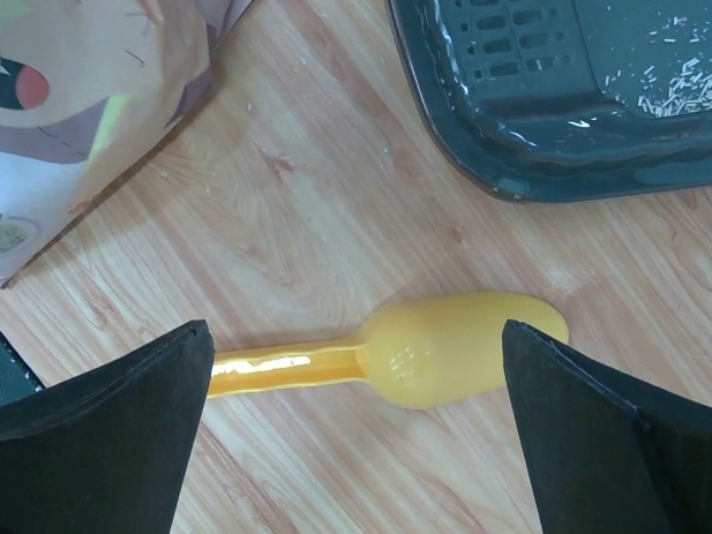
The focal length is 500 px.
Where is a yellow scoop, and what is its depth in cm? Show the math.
Location: (421, 351)
Edges: (379, 309), (396, 404)
Size in pixels = √((396 − 379)² + (404 − 309)²) = 97 px
Real size ≈ 5.3 cm
Depth = focal length × real size ÷ size in pixels = 500 × 5.3 ÷ 97 = 27.3 cm
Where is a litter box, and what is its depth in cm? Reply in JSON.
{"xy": [594, 98], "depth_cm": 19.9}
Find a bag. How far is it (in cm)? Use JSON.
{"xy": [34, 91], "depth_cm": 20.2}
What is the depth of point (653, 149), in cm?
19.5
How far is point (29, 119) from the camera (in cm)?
20.6
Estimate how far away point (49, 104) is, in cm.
20.6
